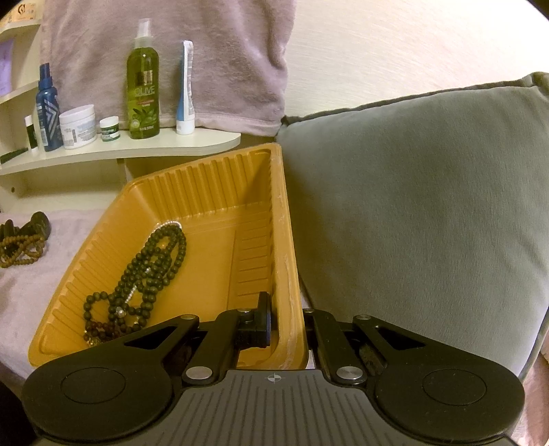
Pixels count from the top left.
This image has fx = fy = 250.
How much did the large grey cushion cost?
The photo doesn't show a price, so I can't tell what the cushion cost.

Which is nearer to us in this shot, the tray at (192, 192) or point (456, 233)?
Point (456, 233).

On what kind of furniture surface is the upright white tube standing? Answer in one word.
Shelf

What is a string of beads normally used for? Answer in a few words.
Wearing as jewellery

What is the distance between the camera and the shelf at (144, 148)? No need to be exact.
Approximately 29 cm.

